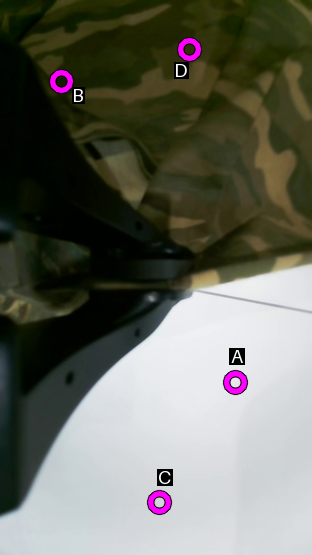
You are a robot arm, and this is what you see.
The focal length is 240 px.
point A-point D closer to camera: point D
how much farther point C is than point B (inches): 2.4
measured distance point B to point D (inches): 2.9
